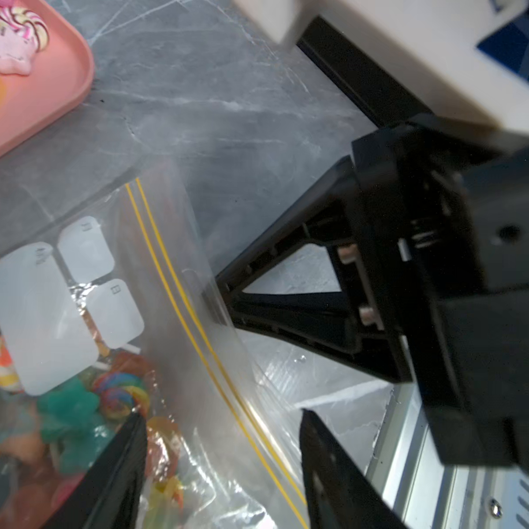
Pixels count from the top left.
Where does the pink tray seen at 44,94 sit, left or right, with respect to the gripper? Tell me briefly.
It's left for the pink tray.
The distance from the gripper fingertips to the ziploc bag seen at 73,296 is what? Tell me briefly.
8.9 cm in a straight line.
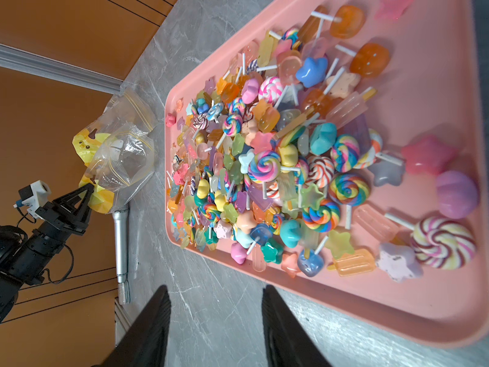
Where does the pink tray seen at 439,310 sit, left or right, with respect to the gripper? Tell me briefly.
It's right for the pink tray.
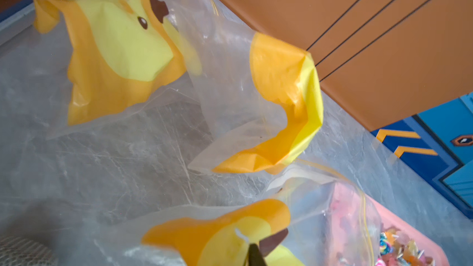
Where does the pink tray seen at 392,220 sit, left or right, with respect to the gripper? Tell me briefly.
It's right for the pink tray.
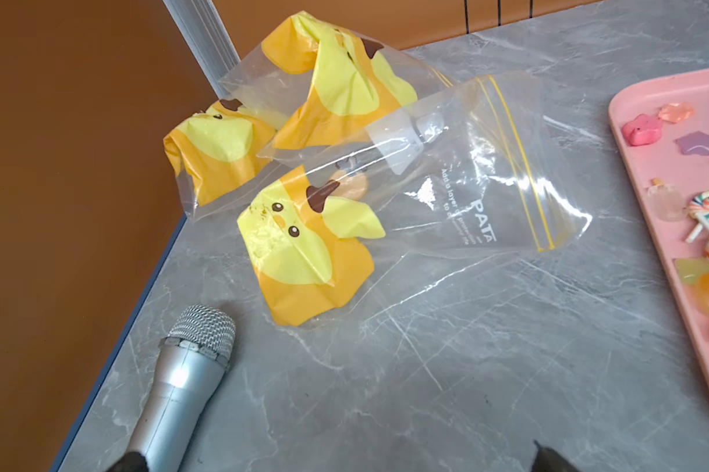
Where does the ziploc bag seen at 320,75 sit, left or right, with respect to the gripper? Tell me briefly.
It's left for the ziploc bag seen at 320,75.
